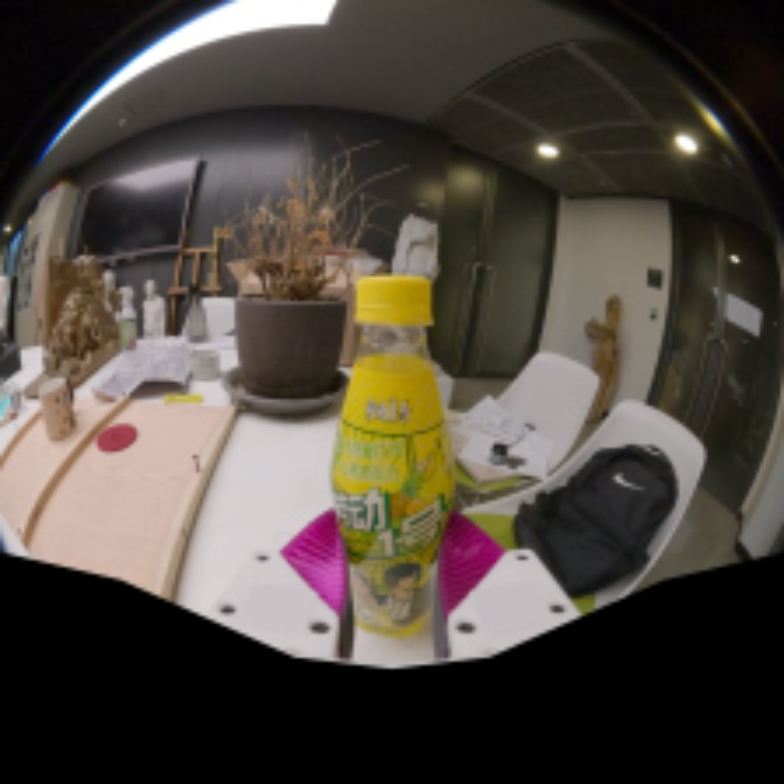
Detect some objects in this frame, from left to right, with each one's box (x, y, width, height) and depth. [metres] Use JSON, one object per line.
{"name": "white chair", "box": [203, 298, 31, 42], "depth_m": 1.686}
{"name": "gray plant saucer", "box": [220, 368, 130, 48], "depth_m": 0.576}
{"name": "dark gray plant pot", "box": [234, 298, 112, 101], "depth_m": 0.500}
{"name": "white chair", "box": [497, 354, 101, 115], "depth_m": 1.121}
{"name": "black backpack", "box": [514, 444, 165, 154], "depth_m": 0.526}
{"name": "wooden sculpture", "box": [584, 294, 39, 130], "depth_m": 2.545}

